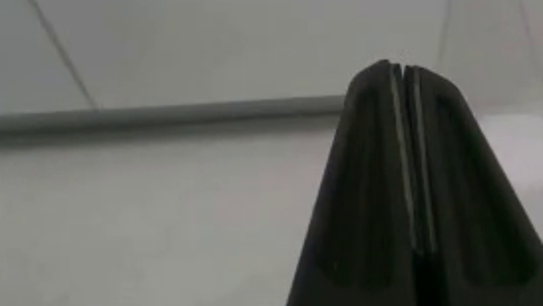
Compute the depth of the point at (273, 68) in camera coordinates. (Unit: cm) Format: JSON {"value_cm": 72.7}
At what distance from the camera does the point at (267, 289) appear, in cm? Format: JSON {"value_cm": 73.5}
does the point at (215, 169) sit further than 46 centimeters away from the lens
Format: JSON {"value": true}
